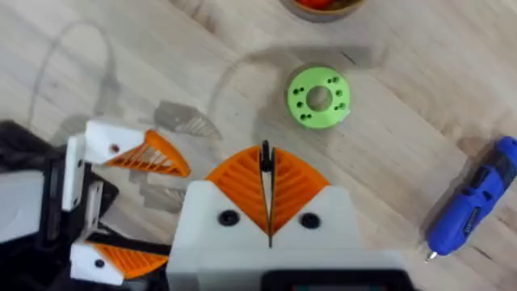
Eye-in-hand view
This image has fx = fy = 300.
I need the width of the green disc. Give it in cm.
About 8.8 cm
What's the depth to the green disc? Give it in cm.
About 41.3 cm
